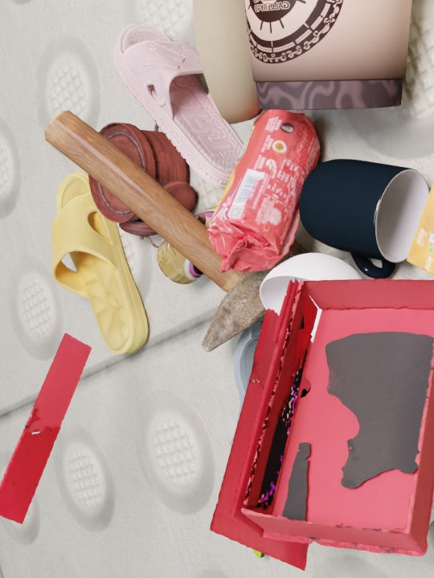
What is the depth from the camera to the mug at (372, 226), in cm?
68.8
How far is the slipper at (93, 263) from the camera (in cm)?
98.9
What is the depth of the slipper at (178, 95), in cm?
80.5
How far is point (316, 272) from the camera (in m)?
0.70
